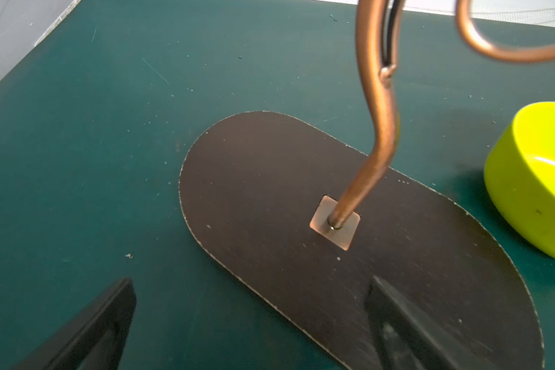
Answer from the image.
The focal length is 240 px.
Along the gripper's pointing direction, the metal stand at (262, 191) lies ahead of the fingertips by 7cm.
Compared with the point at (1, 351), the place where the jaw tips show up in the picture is higher.
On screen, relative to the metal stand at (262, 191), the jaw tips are lower.
